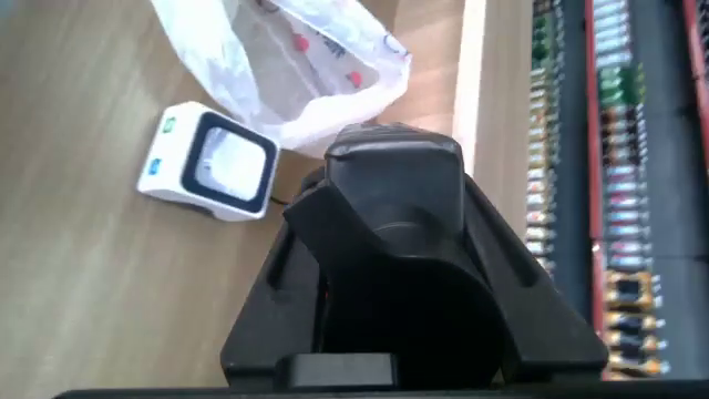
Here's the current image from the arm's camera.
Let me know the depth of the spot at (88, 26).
Approximately 33.1 cm
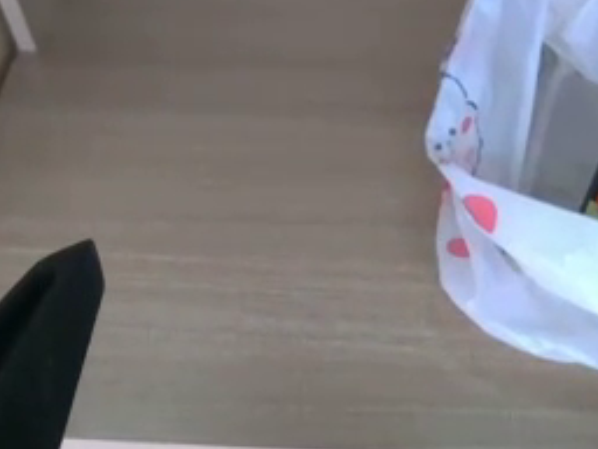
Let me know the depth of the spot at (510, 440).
Approximately 42.6 cm
